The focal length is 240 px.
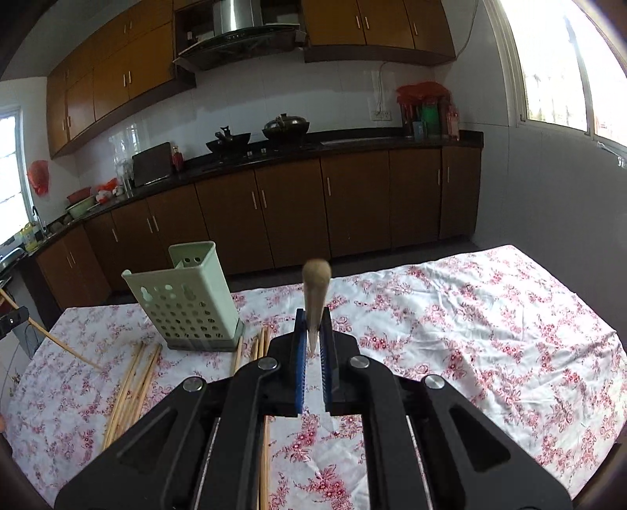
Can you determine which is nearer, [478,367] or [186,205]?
[478,367]

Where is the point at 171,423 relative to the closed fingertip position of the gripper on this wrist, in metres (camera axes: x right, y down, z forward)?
(-0.039, 0.008, -0.085)

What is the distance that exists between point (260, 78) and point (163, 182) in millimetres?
1070

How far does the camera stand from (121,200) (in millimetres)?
1311

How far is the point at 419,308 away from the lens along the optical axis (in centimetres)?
33.5

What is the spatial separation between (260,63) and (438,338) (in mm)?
2055

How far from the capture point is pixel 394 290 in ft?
1.267

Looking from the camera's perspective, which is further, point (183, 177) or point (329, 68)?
point (329, 68)

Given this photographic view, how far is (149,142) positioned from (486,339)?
7.883 feet

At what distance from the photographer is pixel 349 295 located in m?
0.391

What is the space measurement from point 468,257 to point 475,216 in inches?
58.22

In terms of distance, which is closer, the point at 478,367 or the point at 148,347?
the point at 478,367

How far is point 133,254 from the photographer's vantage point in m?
1.438

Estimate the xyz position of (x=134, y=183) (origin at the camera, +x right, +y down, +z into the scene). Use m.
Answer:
(-1.615, -0.640, 1.676)

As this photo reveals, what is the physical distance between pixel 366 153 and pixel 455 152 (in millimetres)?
646

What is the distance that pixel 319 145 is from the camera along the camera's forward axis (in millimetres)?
1467

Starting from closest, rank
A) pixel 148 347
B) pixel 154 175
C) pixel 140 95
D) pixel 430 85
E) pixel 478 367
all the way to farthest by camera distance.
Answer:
1. pixel 478 367
2. pixel 148 347
3. pixel 140 95
4. pixel 430 85
5. pixel 154 175

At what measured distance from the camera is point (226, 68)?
1403mm

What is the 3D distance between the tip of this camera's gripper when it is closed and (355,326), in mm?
218

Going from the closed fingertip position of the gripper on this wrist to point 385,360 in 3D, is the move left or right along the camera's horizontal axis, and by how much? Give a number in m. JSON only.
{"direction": "right", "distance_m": 0.087}

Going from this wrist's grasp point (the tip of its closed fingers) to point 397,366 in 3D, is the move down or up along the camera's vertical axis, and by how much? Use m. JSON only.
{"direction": "down", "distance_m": 0.098}

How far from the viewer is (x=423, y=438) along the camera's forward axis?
1.80 inches

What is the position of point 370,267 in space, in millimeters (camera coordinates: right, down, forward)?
(375, 84, 1552)

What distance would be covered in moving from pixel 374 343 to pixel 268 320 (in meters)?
0.162

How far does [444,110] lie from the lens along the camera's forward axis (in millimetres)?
1404

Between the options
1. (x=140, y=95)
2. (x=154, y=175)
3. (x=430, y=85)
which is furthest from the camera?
(x=154, y=175)

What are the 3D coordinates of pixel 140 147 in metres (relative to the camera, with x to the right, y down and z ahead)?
(-1.545, -0.959, 1.592)
